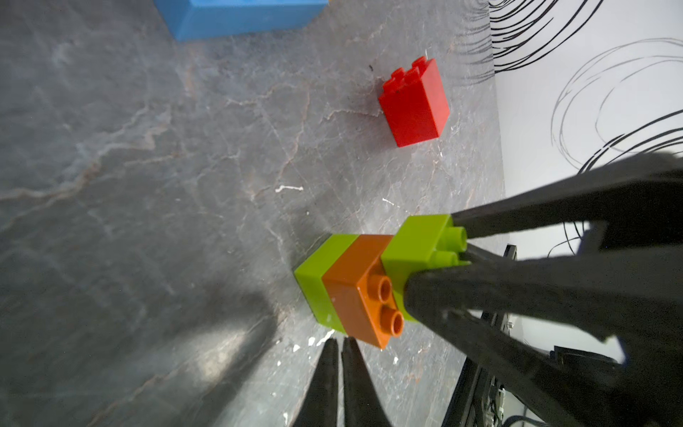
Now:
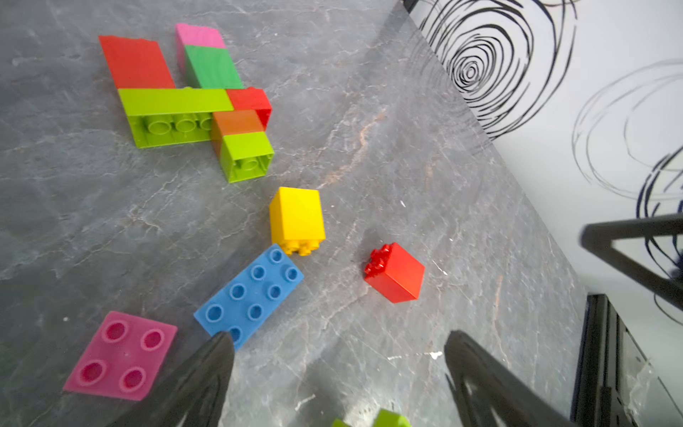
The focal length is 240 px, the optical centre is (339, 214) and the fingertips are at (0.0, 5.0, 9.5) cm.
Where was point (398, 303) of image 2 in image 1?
[404, 148]
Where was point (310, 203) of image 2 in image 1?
out of view
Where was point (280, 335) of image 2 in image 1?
[270, 81]
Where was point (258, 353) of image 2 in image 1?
[234, 81]
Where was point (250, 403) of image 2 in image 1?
[209, 143]
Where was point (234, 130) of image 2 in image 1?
out of view
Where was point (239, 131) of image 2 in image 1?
out of view
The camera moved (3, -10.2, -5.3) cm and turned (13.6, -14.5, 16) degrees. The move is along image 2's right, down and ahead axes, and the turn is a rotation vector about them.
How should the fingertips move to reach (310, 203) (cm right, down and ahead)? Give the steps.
Same point in image 1: out of view, so can't triangulate
Depth by eye ≈ 18.7 cm
Right of the camera = (x - centre x) · depth / focal length = (310 - 339) · 18.7 / 240 = -2.3 cm
Down from the camera = (y - centre y) · depth / focal length = (203 - 214) · 18.7 / 240 = -0.9 cm
Offset = (right, down, depth) - fingertips = (-2.3, -0.9, 18.7) - (0.0, 5.0, 9.5) = (-2.3, -5.9, 9.2) cm
Would closing now pinch that exact spot? no
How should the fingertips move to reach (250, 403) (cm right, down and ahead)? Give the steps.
Same point in image 1: (209, 143)
Lens distortion: small, but non-square pixels can throw off triangulation
Depth by eye ≈ 15.0 cm
Right of the camera ≈ -5.6 cm
Down from the camera ≈ 11.1 cm
Offset = (right, down, depth) - fingertips = (-5.6, 11.1, 15.0) - (0.0, 5.0, 9.5) = (-5.6, 6.1, 5.5) cm
Would closing now pinch that exact spot? no
